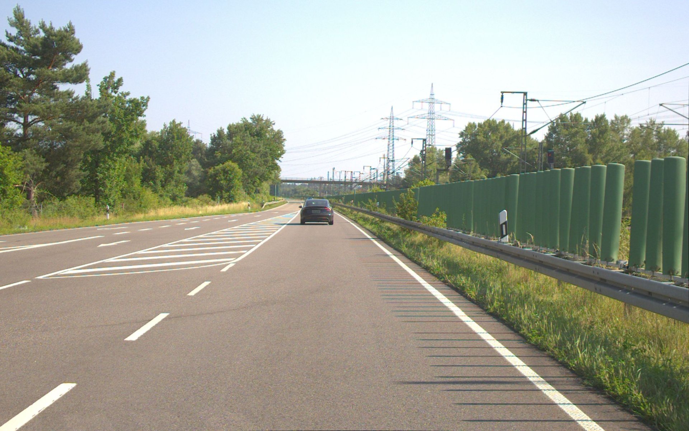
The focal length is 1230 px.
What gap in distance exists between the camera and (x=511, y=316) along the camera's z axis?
50.4 ft

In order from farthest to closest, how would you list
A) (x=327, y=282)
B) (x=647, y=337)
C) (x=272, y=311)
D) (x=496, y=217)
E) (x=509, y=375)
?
(x=496, y=217), (x=327, y=282), (x=272, y=311), (x=647, y=337), (x=509, y=375)

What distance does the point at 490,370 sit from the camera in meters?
11.0

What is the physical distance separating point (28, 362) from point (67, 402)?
2.33 metres

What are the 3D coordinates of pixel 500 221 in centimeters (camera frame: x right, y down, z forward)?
(327, 20, 2543)

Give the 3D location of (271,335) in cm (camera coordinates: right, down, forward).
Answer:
(-79, 138, 1375)

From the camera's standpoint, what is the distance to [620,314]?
14.4 m

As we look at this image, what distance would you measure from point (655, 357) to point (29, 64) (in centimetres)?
6039

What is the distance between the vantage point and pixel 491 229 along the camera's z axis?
26521 mm

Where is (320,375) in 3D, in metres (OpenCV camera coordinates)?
(-0.18, 1.40, 10.61)

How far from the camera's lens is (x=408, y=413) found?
881cm

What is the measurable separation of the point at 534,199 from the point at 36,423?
13.9 meters

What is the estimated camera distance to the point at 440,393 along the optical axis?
31.7 feet

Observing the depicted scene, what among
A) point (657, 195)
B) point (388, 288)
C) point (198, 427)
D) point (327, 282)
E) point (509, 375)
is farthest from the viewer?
point (327, 282)

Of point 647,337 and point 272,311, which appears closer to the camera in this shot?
point 647,337

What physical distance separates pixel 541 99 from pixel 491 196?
49209 millimetres

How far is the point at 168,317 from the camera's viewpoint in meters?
15.4

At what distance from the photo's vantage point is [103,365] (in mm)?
11113

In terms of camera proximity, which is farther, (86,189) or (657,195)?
(86,189)

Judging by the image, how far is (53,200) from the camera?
73349mm

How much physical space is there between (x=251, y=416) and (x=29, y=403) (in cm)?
179

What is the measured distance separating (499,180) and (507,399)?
16512mm

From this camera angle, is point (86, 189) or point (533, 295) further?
point (86, 189)
